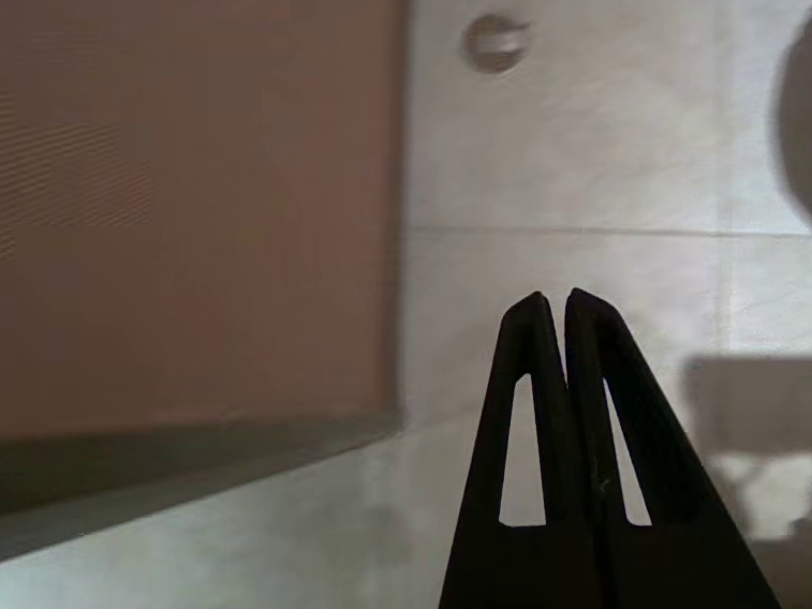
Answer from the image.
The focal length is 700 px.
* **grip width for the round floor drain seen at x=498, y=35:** 6.2 cm
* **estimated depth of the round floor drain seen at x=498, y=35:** 68.7 cm
